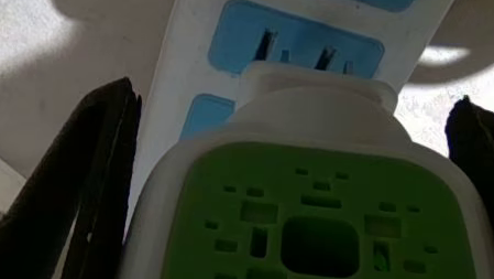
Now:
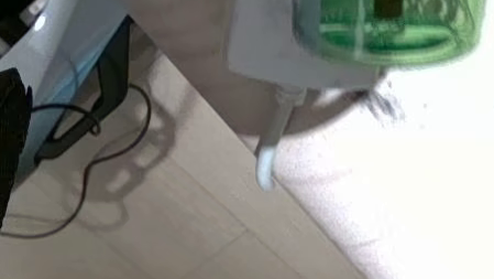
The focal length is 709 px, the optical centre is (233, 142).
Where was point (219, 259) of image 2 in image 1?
hidden
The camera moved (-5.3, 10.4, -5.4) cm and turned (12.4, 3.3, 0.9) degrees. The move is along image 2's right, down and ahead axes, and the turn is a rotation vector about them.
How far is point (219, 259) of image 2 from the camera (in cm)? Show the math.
Match in image 1: hidden, so can't triangulate
Depth ~ 120.1 cm
